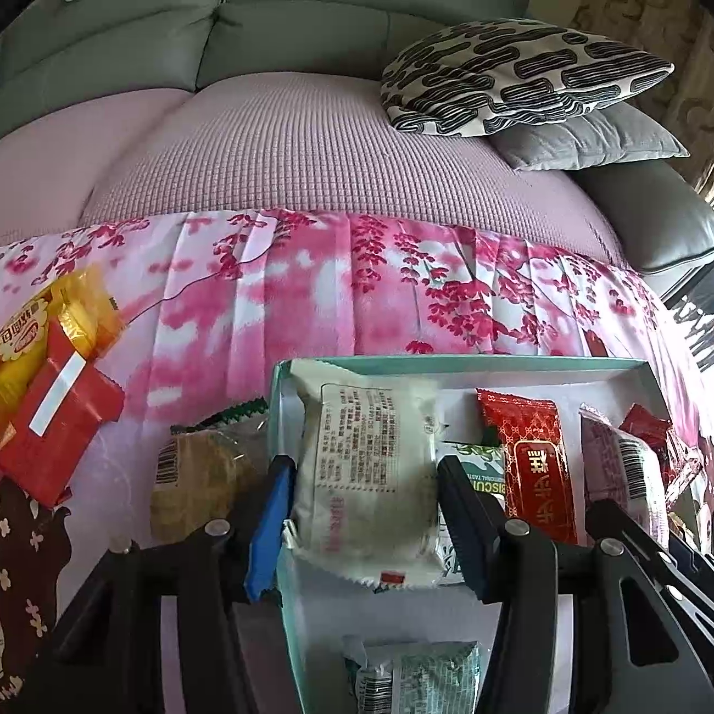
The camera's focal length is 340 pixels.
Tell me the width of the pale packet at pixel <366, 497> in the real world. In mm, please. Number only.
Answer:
46
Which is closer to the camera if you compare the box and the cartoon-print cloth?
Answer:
box
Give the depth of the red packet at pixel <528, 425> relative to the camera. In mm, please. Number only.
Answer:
178
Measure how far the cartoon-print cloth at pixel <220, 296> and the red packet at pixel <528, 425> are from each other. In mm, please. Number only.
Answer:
197
